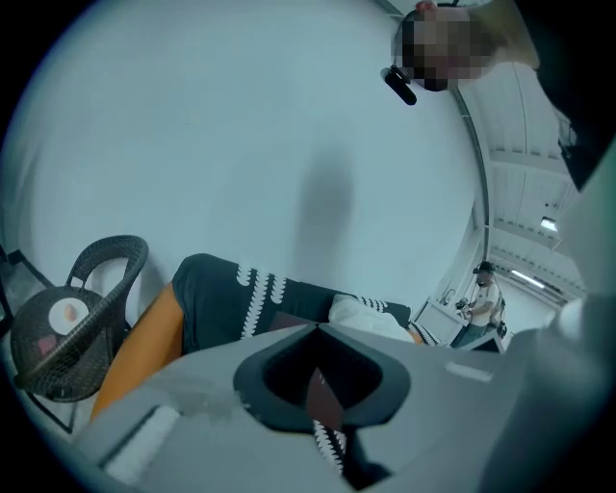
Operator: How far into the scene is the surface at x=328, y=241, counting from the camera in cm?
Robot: 59.3 cm
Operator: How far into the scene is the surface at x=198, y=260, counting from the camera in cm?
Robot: 39.1 cm
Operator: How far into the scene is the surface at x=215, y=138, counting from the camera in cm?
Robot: 33.1 cm
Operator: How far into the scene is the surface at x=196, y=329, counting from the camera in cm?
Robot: 35.0 cm
